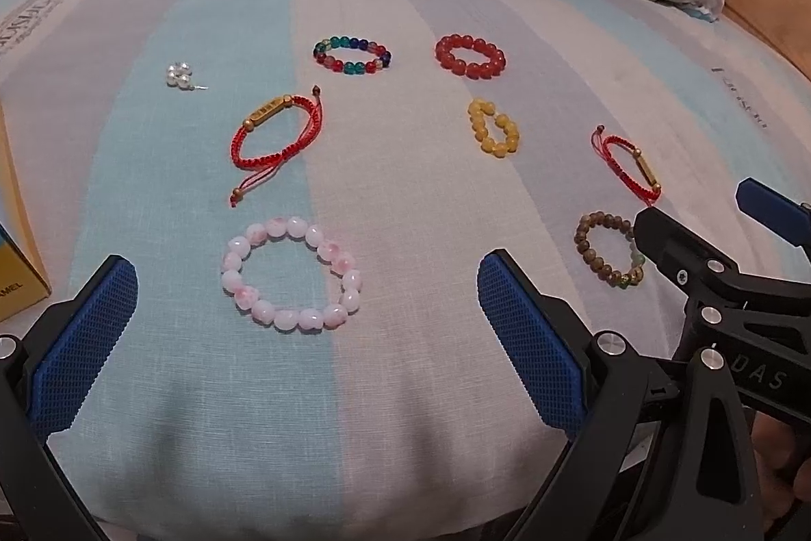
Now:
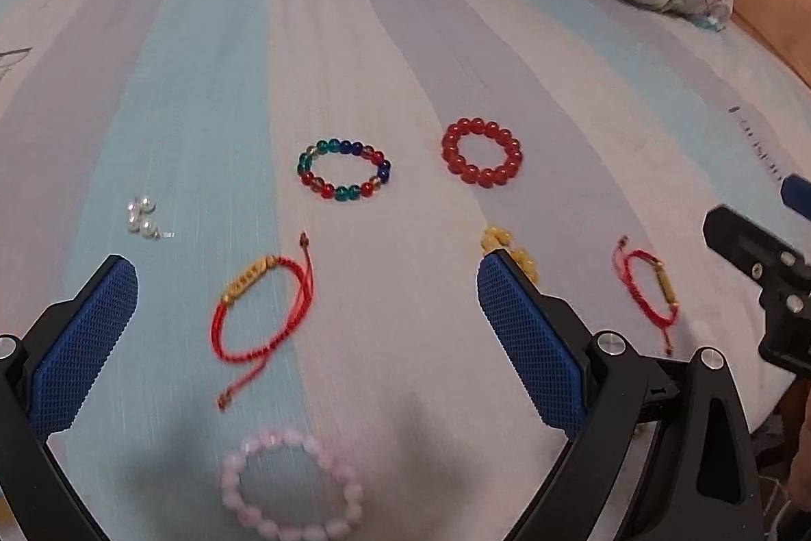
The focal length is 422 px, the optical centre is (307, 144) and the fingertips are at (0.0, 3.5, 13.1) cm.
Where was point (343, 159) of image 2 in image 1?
[352, 52]
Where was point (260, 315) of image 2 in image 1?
[275, 135]
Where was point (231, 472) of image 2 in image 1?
[235, 254]
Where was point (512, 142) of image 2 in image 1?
[497, 52]
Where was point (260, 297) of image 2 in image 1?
[276, 124]
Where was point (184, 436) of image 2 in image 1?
[193, 229]
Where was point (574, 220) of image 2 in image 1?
[553, 108]
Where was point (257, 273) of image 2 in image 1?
[275, 106]
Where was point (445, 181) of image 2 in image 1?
[438, 71]
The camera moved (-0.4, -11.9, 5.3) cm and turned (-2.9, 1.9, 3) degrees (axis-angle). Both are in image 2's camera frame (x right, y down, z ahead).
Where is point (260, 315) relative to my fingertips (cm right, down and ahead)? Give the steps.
Same point in image 1: (275, 135)
Lens distortion: small
With the camera's turn undone = (275, 135) rotated by (2.9, -1.9, -3) degrees = (260, 116)
Parallax in y = 116 - 315 = -199 px
Pixels from centre = 116 - 144 = -28 px
Depth = (focal length * move down - pixels from centre * move ahead) / parallax = (422 * (-11.9) - (-28) * 5.3) / (-199) = (-5021.8 - (-148.4)) / (-199) = -4873.4 / (-199) = 24.5 cm
Right of the camera ~ -2.9 cm
Down from the camera ~ 10.5 cm
Offset = (right, down, depth) - fingertips = (-2.9, 10.5, 24.5) - (0.0, 3.5, 13.1) = (-2.9, 7.0, 11.4) cm
Between the fingers? no
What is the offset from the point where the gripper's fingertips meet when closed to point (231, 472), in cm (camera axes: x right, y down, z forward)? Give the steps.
Same point in image 1: (235, 254)
Lens distortion: too large to triangulate
Estimated depth ~ 16.7 cm
Right of the camera ~ -3.9 cm
Down from the camera ~ 16.9 cm
Offset = (right, down, depth) - fingertips = (-3.9, 16.9, 16.7) - (0.0, 3.5, 13.1) = (-3.9, 13.4, 3.6) cm
Between the fingers? no
